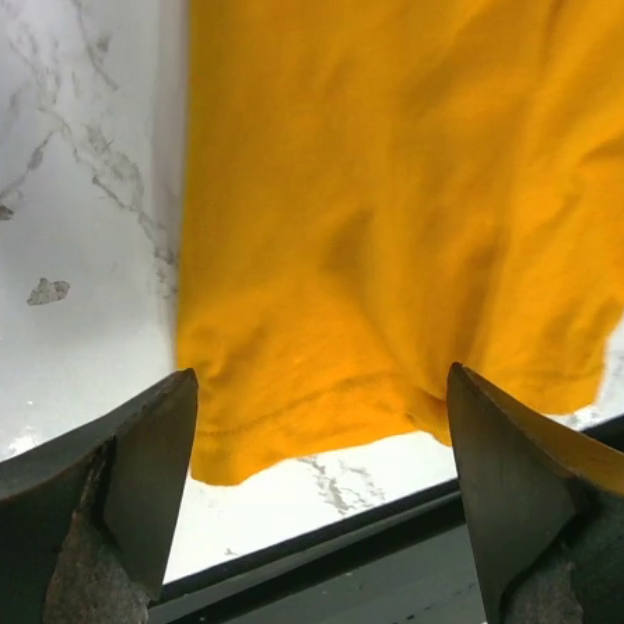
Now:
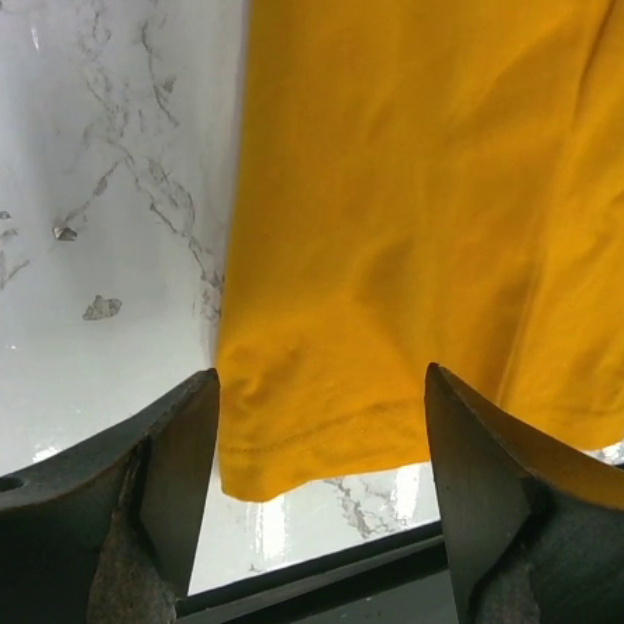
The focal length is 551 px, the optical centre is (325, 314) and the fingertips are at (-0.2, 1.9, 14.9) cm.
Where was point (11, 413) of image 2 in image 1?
out of view
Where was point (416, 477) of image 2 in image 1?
[391, 451]
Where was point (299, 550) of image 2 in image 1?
[273, 529]
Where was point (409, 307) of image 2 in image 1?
[375, 277]
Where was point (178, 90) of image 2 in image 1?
[114, 49]
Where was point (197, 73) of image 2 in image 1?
[135, 29]
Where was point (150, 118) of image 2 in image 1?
[85, 81]
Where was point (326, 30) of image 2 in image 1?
out of view
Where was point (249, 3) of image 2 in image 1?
out of view
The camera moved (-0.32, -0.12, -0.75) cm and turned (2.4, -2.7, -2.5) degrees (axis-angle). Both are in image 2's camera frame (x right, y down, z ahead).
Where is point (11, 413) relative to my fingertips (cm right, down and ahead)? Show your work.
Match in image 1: out of view, so can't triangulate
Depth: about 16.4 cm
Right of the camera: about -9.5 cm
Down from the camera: about 3.0 cm
Offset = (right, down, depth) - fingertips = (-9.5, 3.0, 16.4) - (-0.2, 1.9, 14.9) = (-9.3, 1.1, 1.5) cm
Would closing now pinch that exact spot? no
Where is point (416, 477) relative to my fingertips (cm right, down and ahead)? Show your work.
Match in image 1: (391, 451)
Lens distortion: small
Corrected for the turn = (391, 451) rotated by (-2.4, 2.7, 2.5) degrees = (412, 480)
Disparity in x = 412 - 416 = -4 px, too small to triangulate
Depth: about 25.0 cm
Right of the camera = (x - centre x) * depth / focal length = (416 - 325) * 25.0 / 551 = 4.1 cm
Down from the camera = (y - centre y) * depth / focal length = (477 - 314) * 25.0 / 551 = 7.4 cm
Offset = (right, down, depth) - fingertips = (4.1, 7.4, 25.0) - (-0.2, 1.9, 14.9) = (4.3, 5.5, 10.1) cm
Would closing now pinch that exact spot? no
